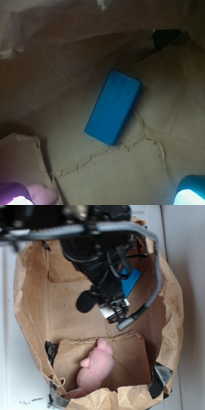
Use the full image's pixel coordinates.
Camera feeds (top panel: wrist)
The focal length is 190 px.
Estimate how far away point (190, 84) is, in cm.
18.3
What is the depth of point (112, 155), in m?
0.18
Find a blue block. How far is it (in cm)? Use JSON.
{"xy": [113, 107], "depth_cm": 17.8}
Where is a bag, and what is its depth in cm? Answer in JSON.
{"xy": [196, 102], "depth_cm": 18.1}
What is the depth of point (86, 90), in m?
0.20
